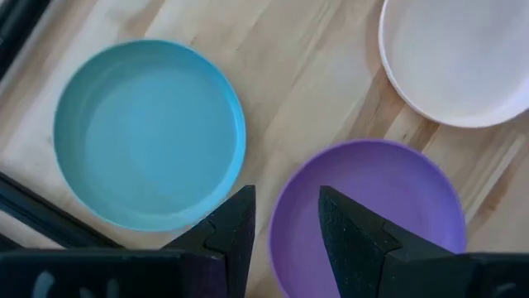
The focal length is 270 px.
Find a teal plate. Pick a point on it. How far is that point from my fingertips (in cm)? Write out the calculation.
Where the fingertips would meet: pixel (291, 198), depth ≈ 11.0 cm
Teal plate: pixel (150, 132), depth ≈ 27.4 cm
Ahead = object depth - fingertip depth = 27.4 - 11.0 = 16.4 cm
Right of the fingertips ≈ -12.9 cm
Down from the fingertips ≈ -3.9 cm
Distance = √(ahead² + right² + down²) = √(16.4² + (-12.9)² + (-3.9)²) = 21.2 cm
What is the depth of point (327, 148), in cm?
25.6
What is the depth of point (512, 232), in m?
0.292
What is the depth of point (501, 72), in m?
0.283
